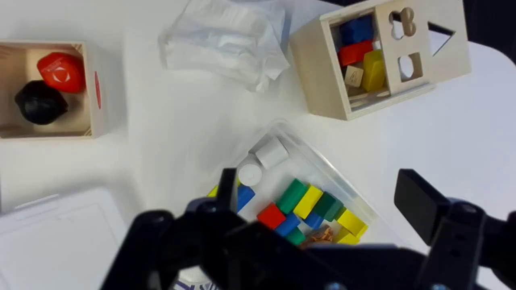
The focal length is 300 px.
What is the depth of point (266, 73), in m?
0.415
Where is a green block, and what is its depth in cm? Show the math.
Location: (294, 192)
Opposite edges: (281, 211), (302, 183)
Span in pixels = sqrt((302 - 281)^2 + (211 - 183)^2) = 35 px
True span: about 6.2 cm
Distance = focal length * true span / span in pixels = 300 * 6.2 / 35 = 53.1 cm
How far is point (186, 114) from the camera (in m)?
0.494
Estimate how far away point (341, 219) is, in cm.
55.5
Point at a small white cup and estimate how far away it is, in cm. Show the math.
Location: (273, 153)
Opposite edges: (260, 162), (283, 145)
Span in pixels = sqrt((283 - 260)^2 + (162 - 145)^2) = 29 px
True span: about 4.6 cm
Distance = focal length * true span / span in pixels = 300 * 4.6 / 29 = 47.6 cm
